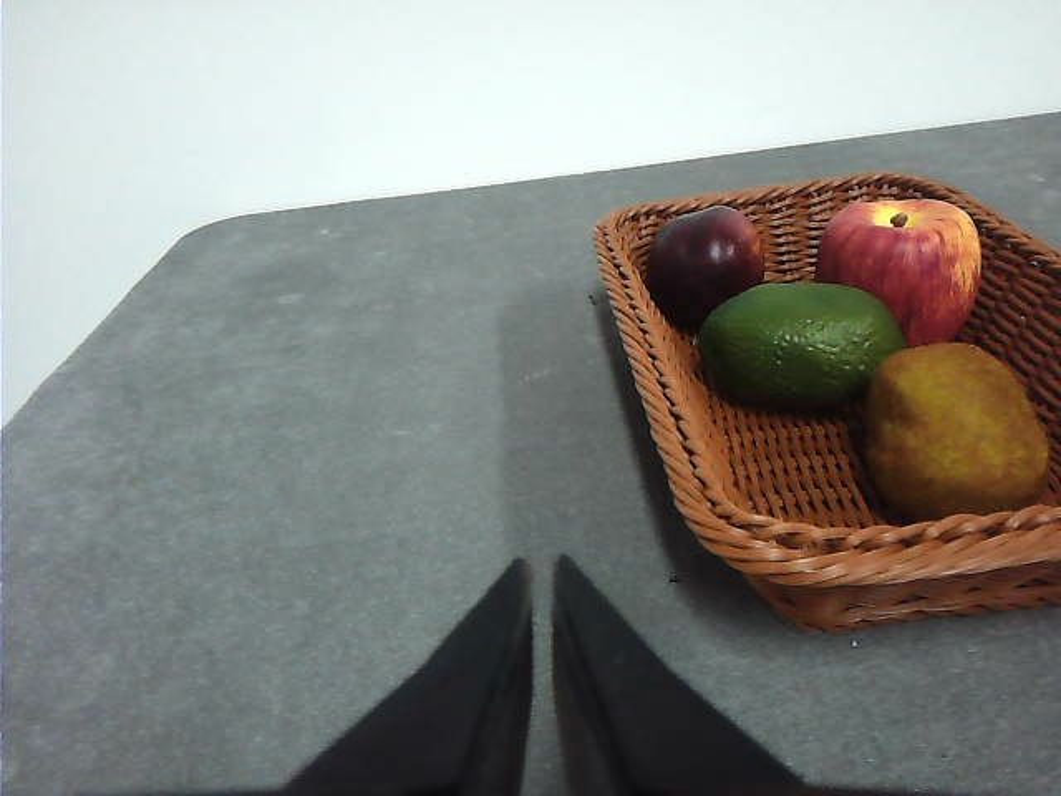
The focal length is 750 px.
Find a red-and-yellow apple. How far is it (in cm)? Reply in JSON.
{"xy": [904, 256], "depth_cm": 32.6}
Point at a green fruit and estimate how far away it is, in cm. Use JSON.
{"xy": [801, 342], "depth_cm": 31.0}
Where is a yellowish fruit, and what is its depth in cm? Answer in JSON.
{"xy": [952, 428], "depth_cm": 25.9}
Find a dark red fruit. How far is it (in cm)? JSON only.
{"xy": [703, 259], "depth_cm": 37.7}
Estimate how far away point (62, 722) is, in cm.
25.3
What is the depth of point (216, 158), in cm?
67.2
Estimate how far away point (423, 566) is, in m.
0.296
